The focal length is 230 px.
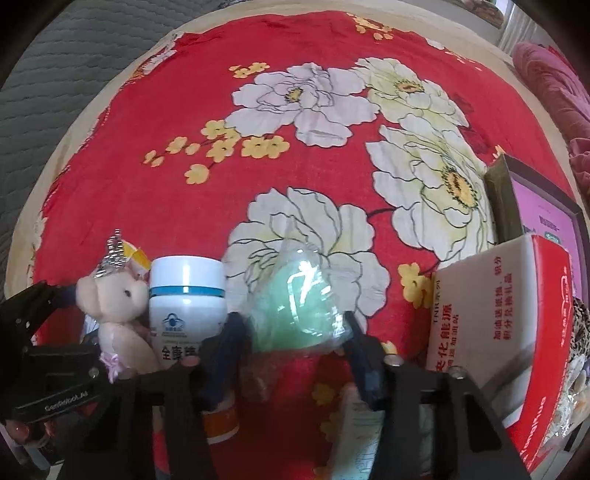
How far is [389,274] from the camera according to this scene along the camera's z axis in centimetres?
13.4

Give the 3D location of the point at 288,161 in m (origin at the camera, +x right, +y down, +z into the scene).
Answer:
(-0.004, -0.076, 0.168)

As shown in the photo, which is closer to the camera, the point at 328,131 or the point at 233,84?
the point at 328,131

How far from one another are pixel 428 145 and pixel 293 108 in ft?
0.448

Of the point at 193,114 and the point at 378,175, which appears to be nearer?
the point at 378,175

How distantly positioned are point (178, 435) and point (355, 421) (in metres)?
0.092

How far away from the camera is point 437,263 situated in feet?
0.438

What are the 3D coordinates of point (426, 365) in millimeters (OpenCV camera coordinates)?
(85, 69, 114)

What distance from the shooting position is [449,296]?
0.108m

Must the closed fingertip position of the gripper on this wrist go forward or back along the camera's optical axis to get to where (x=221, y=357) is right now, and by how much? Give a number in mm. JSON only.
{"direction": "back", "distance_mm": 51}

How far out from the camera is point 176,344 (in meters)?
0.098

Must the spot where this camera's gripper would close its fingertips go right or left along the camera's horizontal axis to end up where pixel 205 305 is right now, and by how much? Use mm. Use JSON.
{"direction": "left", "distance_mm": 47}

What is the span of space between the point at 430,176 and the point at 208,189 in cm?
18.3

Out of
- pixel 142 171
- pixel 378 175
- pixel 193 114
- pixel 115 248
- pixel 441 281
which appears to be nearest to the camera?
pixel 115 248

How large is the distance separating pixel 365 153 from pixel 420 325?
0.452 feet

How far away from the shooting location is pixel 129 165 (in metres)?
0.185

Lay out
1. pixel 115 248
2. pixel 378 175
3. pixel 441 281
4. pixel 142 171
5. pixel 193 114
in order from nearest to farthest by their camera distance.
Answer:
1. pixel 115 248
2. pixel 441 281
3. pixel 378 175
4. pixel 142 171
5. pixel 193 114

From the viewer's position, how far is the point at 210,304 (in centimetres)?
11.4

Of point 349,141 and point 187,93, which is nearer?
point 349,141

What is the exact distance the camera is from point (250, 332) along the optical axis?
0.105 meters

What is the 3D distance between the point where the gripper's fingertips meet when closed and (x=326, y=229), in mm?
61

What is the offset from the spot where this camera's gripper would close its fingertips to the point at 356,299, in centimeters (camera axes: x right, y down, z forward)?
(3.7, -1.2, 0.2)

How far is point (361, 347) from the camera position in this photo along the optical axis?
0.084 meters

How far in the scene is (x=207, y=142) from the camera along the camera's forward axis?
0.185 m

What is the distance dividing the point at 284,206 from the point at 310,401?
130 mm

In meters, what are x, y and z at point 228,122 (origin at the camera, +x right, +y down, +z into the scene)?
(-0.066, -0.138, 0.193)
